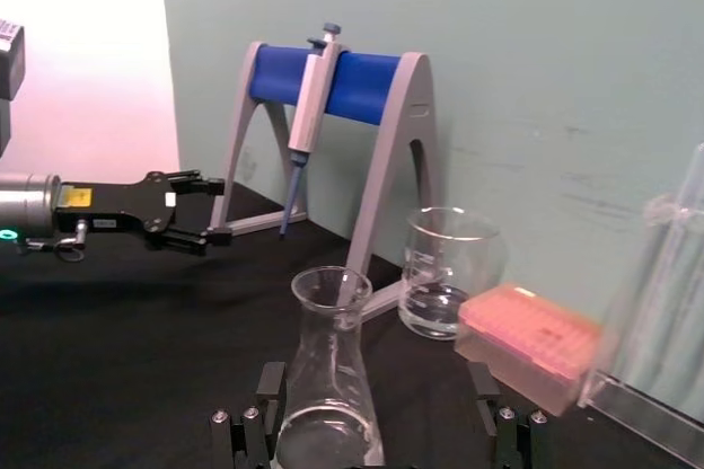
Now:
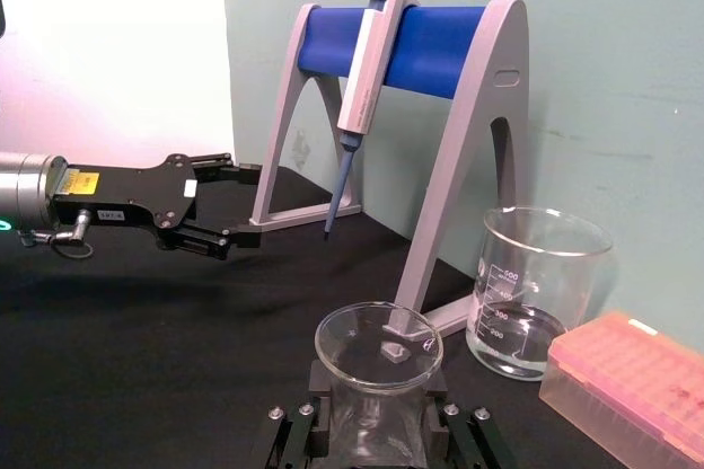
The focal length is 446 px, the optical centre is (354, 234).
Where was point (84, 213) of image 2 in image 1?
[82, 222]
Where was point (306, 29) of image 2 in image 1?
[256, 63]
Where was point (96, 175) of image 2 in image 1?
[89, 190]
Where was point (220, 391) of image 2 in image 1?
[204, 363]
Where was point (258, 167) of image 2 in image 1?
[223, 181]
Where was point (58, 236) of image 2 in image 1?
[61, 241]
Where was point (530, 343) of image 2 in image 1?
[448, 312]
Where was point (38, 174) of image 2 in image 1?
[43, 190]
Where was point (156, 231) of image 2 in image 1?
[143, 235]
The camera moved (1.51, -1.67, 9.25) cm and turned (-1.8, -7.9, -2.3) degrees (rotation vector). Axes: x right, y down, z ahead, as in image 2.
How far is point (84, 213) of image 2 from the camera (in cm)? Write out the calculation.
Same point in image 1: (82, 222)
Lens distortion: small
Without the rotation = (82, 222) rotated by (1.8, 7.9, 2.3) degrees = (161, 200)
Disparity in x = 161 − 84 = 77 px
Pixels from centre = 161 − 354 = -193 px
Depth = (focal length × move right − pixels from centre × move ahead) ÷ disparity = (446 × 1.51 − (-193) × 9.25) ÷ 77 = (673.46 − (-1785.25)) ÷ 77 = 2458.71 ÷ 77 = 31.9 cm
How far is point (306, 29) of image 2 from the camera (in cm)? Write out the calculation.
Same point in image 1: (256, 63)
Lens distortion: small
Without the rotation = (256, 63) rotated by (1.8, 7.9, 2.3) degrees = (325, 48)
Disparity in x = 325 − 306 = 19 px
Pixels from centre = 325 − 354 = -29 px
Depth = (focal length × move right − pixels from centre × move ahead) ÷ disparity = (446 × 1.51 − (-29) × 9.25) ÷ 19 = (673.46 − (-268.25)) ÷ 19 = 941.71 ÷ 19 = 49.6 cm
